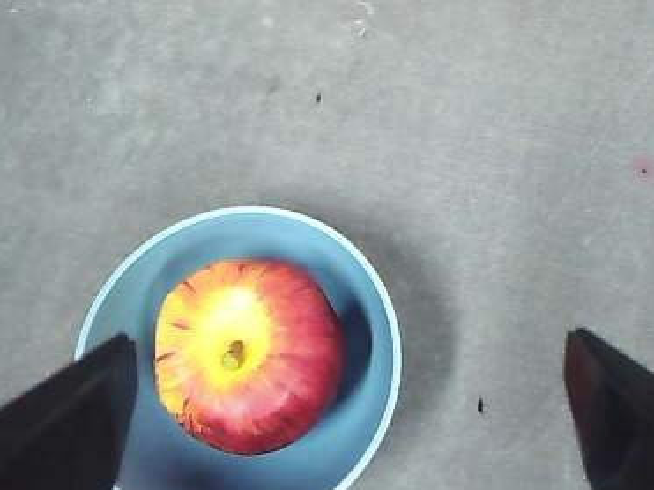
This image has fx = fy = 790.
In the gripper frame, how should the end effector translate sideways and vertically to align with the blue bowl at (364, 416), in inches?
0.2 to the right and 5.0 down
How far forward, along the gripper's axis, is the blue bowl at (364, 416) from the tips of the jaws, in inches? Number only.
5.7
